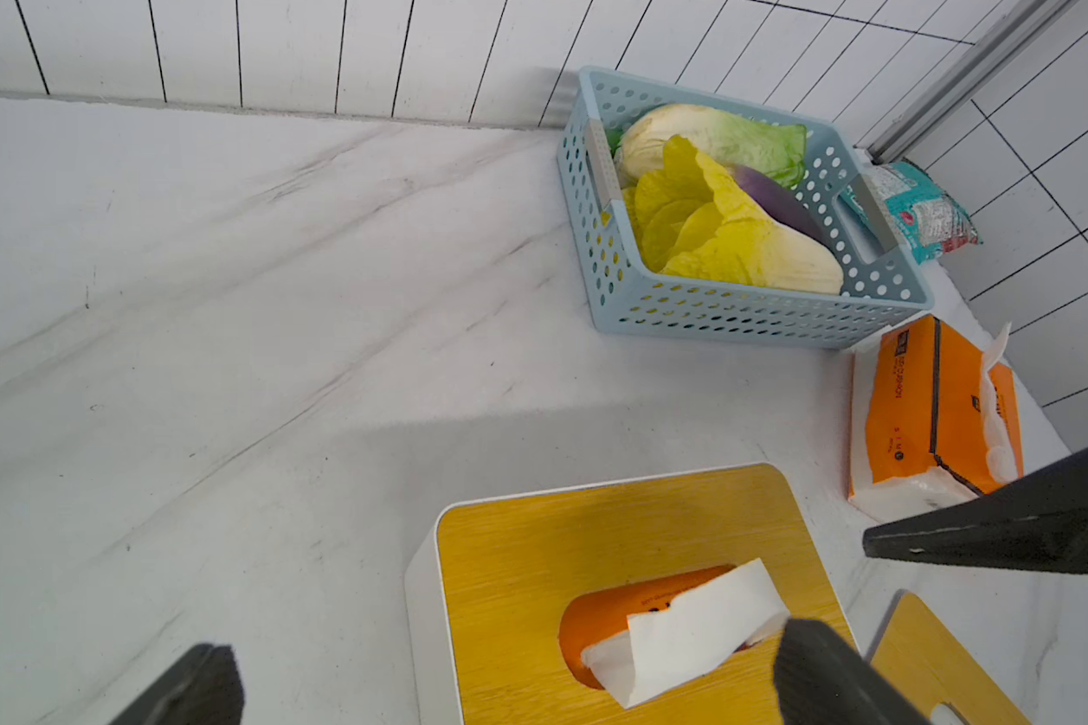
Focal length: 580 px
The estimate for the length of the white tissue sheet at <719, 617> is 7.8 centimetres.
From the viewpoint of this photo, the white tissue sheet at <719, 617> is 22.0 centimetres away.
